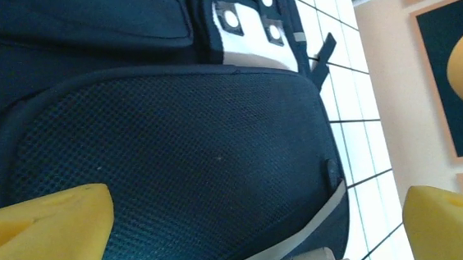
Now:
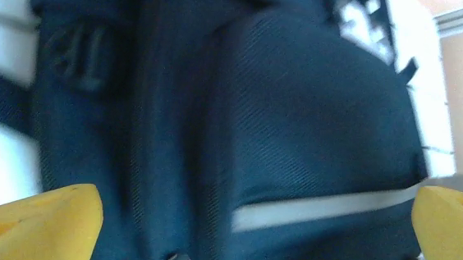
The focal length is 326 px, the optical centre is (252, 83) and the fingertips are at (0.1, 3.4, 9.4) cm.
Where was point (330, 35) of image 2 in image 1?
[194, 70]
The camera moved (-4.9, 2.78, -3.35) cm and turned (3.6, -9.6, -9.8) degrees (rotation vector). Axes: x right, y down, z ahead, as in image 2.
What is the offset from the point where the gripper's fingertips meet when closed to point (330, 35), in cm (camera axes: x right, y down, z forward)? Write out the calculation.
Match in image 1: (194, 70)
Lens distortion: small
With the camera's turn undone = (194, 70) rotated by (-3.6, 9.6, 9.8) degrees = (250, 86)
Parallax in x = 250 - 330 = -80 px
Pixels from centre = 250 - 252 = -2 px
Depth = (focal length * move right - pixels from centre * move ahead) / parallax = (326 * (-4.9) - (-2) * (-3.35)) / (-80) = (-1597.4 - 6.7) / (-80) = -1604.1 / (-80) = 20.1 cm
Right of the camera = (x - centre x) * depth / focal length = (330 - 252) * 20.1 / 326 = 4.8 cm
Down from the camera = (y - centre y) * depth / focal length = (35 - 83) * 20.1 / 326 = -3.0 cm
Offset = (right, down, depth) - fingertips = (4.8, -3.0, 20.1) - (0.1, 3.4, 9.4) = (4.7, -6.4, 10.7) cm
Is that point where the fingertips would close? no
